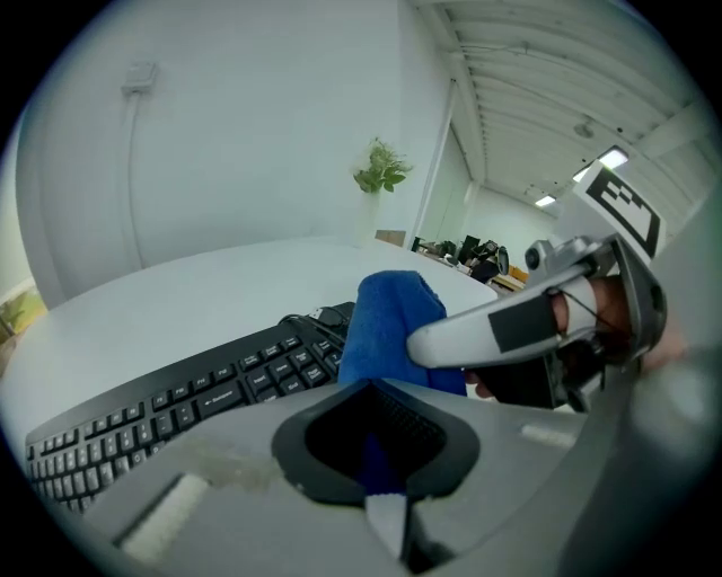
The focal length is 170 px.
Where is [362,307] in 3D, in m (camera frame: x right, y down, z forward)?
(-0.002, 0.010, 0.110)

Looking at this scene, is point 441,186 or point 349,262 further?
point 441,186

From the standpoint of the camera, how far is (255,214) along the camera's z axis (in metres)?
0.498

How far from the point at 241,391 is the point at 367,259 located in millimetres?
396

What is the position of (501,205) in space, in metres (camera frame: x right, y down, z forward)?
(3.289, -2.107, 3.229)

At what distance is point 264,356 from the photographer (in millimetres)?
122

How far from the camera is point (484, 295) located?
0.397 m

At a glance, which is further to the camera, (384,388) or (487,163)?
(487,163)

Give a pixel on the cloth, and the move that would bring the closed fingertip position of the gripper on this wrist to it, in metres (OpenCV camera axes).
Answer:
[389, 321], offset (0.006, -0.035, -0.009)

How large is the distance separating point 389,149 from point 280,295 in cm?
39.0

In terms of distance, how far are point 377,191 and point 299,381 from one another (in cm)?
48.0

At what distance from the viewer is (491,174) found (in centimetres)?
290.2

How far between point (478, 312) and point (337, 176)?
827mm

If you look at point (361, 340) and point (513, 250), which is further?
point (513, 250)

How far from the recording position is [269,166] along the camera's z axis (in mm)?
449

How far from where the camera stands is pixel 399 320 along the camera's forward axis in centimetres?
10.2

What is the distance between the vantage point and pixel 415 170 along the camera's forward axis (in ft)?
3.743

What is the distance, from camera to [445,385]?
82 mm
